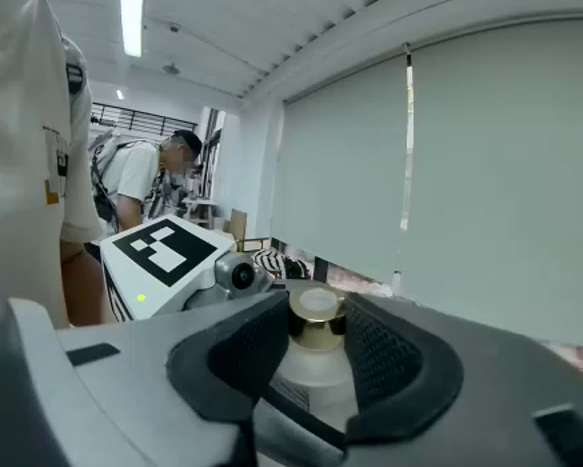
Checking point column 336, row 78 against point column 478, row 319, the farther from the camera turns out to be point column 336, row 78.
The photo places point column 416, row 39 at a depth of 1.00 m.
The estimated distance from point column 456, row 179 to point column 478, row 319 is 0.92 m.
